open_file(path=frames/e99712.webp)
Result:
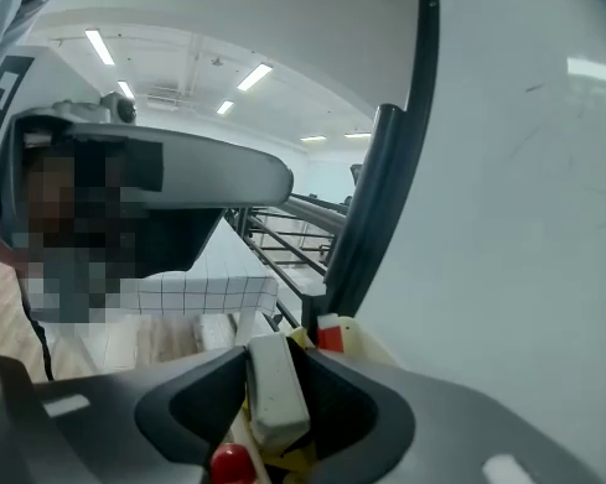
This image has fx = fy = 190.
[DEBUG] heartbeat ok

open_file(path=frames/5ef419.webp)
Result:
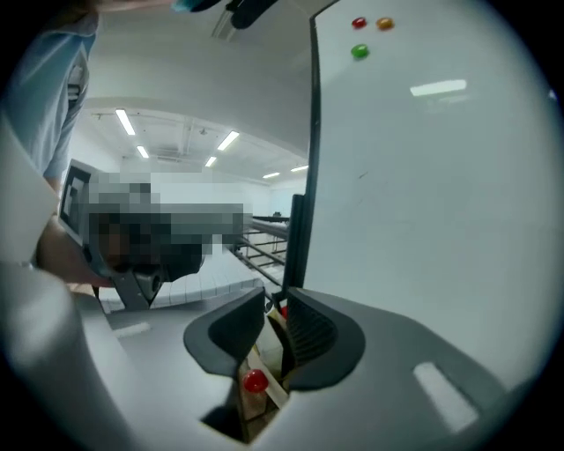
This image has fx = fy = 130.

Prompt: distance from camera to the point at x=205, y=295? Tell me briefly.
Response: Approximately 0.51 m.

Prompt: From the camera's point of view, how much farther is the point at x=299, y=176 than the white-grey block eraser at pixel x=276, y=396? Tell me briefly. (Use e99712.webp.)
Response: Approximately 5.80 m.

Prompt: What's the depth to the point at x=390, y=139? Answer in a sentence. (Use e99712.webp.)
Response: It's about 0.13 m away.

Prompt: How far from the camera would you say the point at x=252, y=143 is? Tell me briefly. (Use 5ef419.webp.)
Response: Roughly 4.09 m from the viewpoint.

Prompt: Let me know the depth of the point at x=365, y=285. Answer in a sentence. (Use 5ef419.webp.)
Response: Its depth is about 0.13 m.

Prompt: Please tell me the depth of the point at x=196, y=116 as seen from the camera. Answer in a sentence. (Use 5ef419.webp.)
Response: I'd estimate 1.20 m.

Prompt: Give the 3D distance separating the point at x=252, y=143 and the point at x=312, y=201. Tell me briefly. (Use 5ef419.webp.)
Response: About 4.87 m.

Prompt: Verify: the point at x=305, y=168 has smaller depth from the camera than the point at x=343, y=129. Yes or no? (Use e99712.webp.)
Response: No

